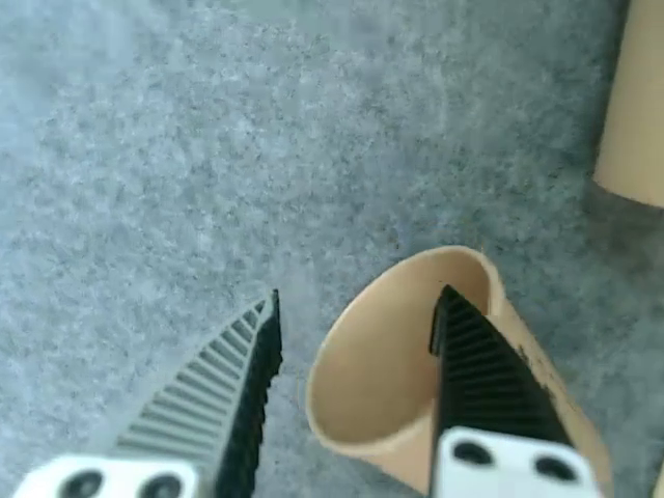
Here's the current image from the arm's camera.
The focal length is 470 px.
Prompt: Q: distance between the surface at x=226, y=436 and the surface at x=22, y=439?
1: 36.3 cm 2: 17.7 cm 3: 8.6 cm
Response: 2: 17.7 cm

Prompt: Compute the depth of the surface at x=533, y=417 in camera coordinates.
1: 2.9 cm 2: 4.9 cm 3: 8.4 cm 4: 14.4 cm
Response: 3: 8.4 cm

Prompt: The surface at x=458, y=340 and the surface at x=568, y=382: which one is nearer to the camera?
1: the surface at x=568, y=382 2: the surface at x=458, y=340
Response: 2: the surface at x=458, y=340

Prompt: In this picture, how far from the camera is the surface at x=419, y=106?
1: 50.1 cm 2: 29.7 cm 3: 17.7 cm
Response: 3: 17.7 cm

Prompt: Looking at this photo, is the surface at x=22, y=439 or the surface at x=226, y=436 farther from where the picture was taken?
1: the surface at x=226, y=436 2: the surface at x=22, y=439
Response: 2: the surface at x=22, y=439

Prompt: Please tell me the depth of the surface at x=83, y=435 as seen from the camera.
1: 20.6 cm 2: 42.7 cm 3: 9.9 cm 4: 4.8 cm
Response: 1: 20.6 cm

